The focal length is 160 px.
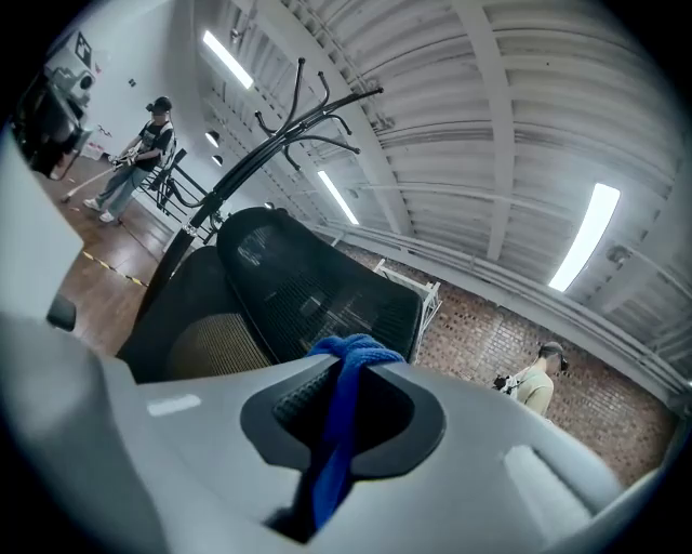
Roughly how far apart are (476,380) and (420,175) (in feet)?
9.214

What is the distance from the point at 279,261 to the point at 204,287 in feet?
0.562

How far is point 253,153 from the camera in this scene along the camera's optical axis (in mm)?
371

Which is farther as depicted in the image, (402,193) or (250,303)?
(402,193)

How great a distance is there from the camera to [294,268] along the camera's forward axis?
0.749 ft

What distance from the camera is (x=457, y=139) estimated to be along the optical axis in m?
1.185

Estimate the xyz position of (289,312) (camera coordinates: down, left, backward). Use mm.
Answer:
(48, 73, -192)

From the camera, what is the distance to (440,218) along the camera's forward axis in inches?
90.53

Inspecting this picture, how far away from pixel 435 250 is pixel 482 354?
1738mm

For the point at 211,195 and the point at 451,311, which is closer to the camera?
the point at 211,195

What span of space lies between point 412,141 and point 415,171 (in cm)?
43.4

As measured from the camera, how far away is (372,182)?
88.27 inches

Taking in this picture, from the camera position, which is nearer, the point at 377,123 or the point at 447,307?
the point at 377,123

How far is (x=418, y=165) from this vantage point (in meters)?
1.801

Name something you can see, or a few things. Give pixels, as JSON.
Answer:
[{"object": "blue cloth", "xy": [336, 422]}]

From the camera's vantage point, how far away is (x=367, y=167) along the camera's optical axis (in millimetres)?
2030

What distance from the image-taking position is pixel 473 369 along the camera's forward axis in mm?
1630

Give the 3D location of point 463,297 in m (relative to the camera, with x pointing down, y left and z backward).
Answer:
(0.367, -1.779, -2.206)
